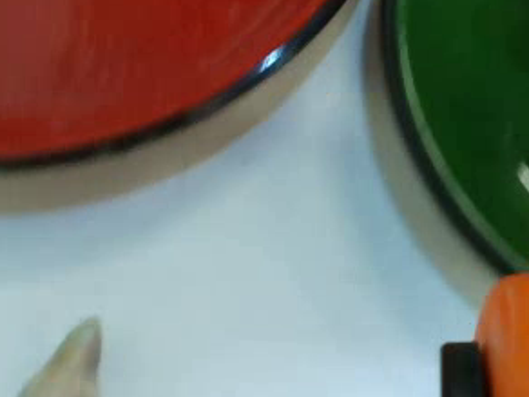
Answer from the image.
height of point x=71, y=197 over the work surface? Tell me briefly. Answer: It's 0.0 cm up.
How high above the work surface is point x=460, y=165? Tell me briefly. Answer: It's 2.5 cm up.
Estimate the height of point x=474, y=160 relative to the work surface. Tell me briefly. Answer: Its height is 1.6 cm.
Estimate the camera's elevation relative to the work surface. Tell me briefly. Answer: It's 32.3 cm up.
